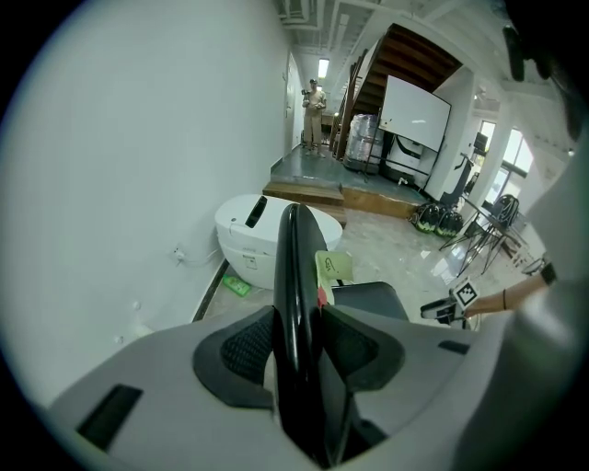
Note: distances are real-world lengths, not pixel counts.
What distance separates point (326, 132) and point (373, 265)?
5577mm

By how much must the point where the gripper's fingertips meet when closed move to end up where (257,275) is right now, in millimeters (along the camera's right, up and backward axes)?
(-237, -168, -657)

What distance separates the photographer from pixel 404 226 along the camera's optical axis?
1721mm

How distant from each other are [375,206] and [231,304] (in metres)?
2.08

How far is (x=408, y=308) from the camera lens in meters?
0.85

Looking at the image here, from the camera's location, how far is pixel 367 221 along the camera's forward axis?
1715mm

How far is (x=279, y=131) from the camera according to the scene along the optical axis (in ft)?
6.35

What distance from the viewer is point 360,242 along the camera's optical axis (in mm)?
1388

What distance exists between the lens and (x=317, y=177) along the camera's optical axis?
1.97 metres

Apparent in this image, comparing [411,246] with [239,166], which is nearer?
[239,166]

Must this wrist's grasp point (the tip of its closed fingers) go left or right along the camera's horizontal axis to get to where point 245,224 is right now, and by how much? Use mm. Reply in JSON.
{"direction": "left", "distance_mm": 240}

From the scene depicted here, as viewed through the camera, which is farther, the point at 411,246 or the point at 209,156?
the point at 411,246

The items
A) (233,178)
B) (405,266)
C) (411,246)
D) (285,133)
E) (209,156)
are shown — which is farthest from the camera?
(285,133)

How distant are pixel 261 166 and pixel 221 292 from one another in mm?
1393

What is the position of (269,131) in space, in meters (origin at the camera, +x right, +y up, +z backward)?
(-0.356, 1.361, -1.507)

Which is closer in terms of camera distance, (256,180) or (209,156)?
(209,156)

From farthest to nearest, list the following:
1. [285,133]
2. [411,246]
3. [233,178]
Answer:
1. [285,133]
2. [411,246]
3. [233,178]

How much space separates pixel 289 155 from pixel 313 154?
744 mm

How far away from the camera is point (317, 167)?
2380 millimetres

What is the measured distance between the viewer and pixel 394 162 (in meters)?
2.08

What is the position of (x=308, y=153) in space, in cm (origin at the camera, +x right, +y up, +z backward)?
(30.9, 222.3, -333.2)

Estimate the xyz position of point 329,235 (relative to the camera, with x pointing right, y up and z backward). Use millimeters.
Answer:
(169, 11, -701)

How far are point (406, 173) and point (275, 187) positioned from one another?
8.325 ft

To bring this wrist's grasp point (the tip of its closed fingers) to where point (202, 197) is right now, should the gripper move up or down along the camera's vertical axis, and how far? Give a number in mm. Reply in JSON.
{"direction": "up", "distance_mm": 275}

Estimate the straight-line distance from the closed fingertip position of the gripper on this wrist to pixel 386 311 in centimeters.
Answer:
53.5

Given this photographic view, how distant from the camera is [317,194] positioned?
169.8cm

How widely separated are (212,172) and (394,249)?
177.8 cm
